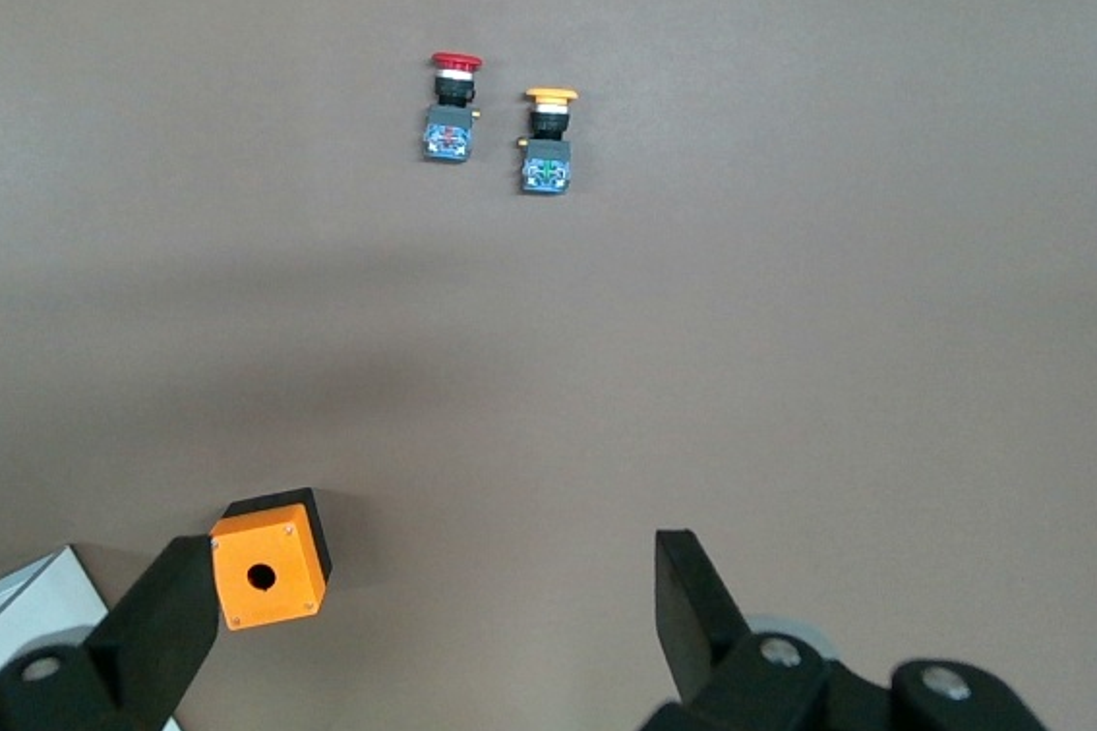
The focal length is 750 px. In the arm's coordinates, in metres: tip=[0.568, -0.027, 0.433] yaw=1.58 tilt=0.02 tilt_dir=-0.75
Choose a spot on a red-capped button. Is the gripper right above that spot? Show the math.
Red-capped button: at (453, 107)
Going straight down, the gripper lands at: (472, 278)
Offset right in the picture ≈ -0.011 m
Offset up in the picture ≈ 0.131 m
Picture right, in the arm's axes = (cos(yaw), sin(yaw)) = (cos(1.58), sin(1.58)) = (-0.009, 1.000)
Picture up, in the arm's axes = (-sin(yaw), cos(yaw)) = (-1.000, -0.009)
Move = offset right × picture right + offset up × picture up = -0.011 × (-0.009, 1.000) + 0.131 × (-1.000, -0.009) = (-0.131, -0.012) m
Target = tip + move = (0.568, -0.027) + (-0.131, -0.012) = (0.437, -0.039) m
Length of the move = √((-0.131)² + (-0.012)²) = 0.132 m
Lined up (within 0.02 m)? 0.132 ≥ 0.02, so no
